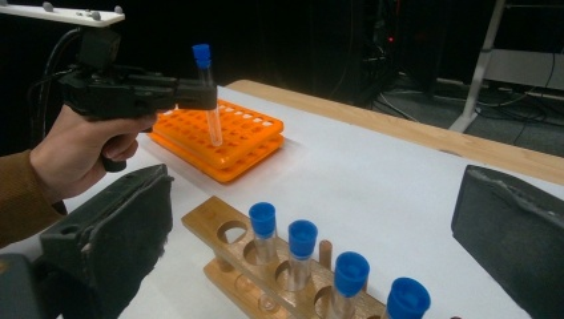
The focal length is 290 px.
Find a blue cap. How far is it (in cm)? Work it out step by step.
Position in the image: (351, 267)
Opposite edges: (349, 297), (354, 253)
Size in the image = sqrt((354 - 349)^2 + (297 - 253)^2) = 44 px
Physical size ≈ 2.1 cm
Depth = focal length * physical size / size in the image = 290 * 2.1 / 44 = 13.8 cm
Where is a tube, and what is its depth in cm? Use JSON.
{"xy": [200, 49], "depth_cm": 28.3}
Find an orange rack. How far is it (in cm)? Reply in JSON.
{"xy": [252, 129], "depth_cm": 42.2}
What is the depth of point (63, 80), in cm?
25.4
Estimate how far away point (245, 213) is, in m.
0.351
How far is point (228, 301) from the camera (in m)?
0.263
